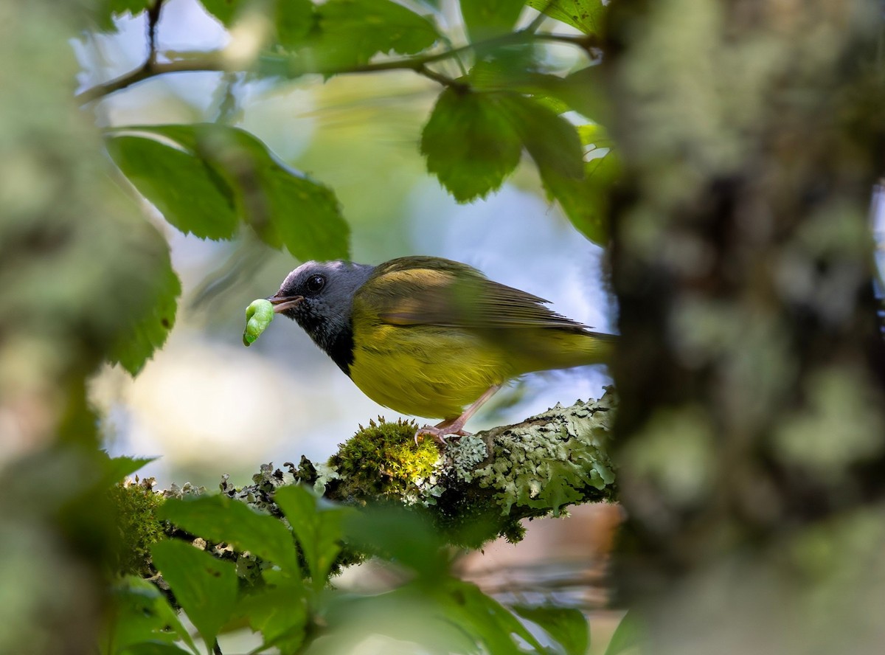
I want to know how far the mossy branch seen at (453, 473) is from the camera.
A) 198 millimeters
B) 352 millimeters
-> B)
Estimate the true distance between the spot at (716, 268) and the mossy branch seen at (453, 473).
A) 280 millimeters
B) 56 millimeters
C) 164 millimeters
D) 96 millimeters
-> C)
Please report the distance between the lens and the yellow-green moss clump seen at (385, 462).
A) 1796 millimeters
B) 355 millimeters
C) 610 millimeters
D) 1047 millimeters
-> B)
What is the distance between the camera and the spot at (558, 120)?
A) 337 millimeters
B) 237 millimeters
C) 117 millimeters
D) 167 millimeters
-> B)
